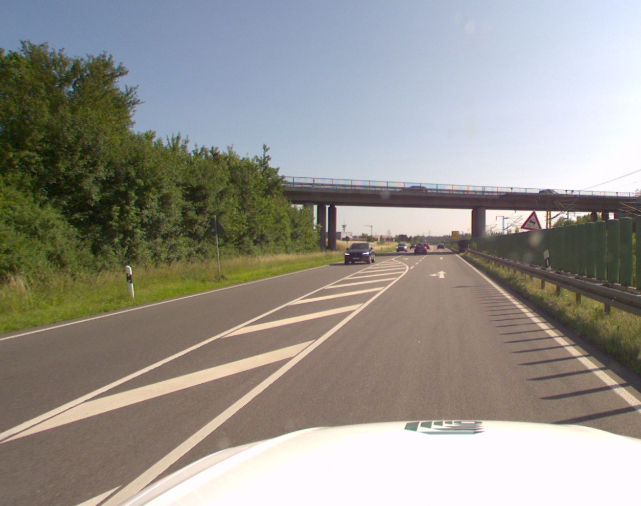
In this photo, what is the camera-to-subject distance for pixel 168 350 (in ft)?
25.2

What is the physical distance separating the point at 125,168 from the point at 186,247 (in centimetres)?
642

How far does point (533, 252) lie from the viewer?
15982 millimetres

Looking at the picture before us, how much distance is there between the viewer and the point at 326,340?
305 inches

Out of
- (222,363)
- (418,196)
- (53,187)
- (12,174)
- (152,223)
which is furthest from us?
(418,196)

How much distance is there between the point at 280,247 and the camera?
41509 mm

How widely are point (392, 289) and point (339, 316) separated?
570cm

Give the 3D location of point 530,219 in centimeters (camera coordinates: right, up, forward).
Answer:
(785, 123, 1643)

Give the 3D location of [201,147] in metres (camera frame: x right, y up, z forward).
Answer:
(-6.76, 6.37, 31.37)

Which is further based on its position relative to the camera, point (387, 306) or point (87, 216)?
point (87, 216)

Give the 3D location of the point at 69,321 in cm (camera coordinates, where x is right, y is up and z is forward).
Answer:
(-494, -140, 1147)

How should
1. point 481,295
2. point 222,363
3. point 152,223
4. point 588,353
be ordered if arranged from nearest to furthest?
point 588,353
point 222,363
point 481,295
point 152,223

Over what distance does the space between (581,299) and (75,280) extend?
16018mm

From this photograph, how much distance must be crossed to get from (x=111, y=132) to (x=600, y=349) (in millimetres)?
20629

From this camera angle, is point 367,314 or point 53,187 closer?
point 367,314

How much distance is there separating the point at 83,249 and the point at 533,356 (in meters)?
17.1

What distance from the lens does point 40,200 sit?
19.7m

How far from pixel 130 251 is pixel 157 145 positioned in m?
7.05

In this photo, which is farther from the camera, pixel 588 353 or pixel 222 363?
pixel 222 363

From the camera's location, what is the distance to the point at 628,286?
720 cm

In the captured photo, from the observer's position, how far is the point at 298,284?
18.6 m

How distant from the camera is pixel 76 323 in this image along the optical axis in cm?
1113

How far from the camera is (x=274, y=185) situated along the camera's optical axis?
145 feet
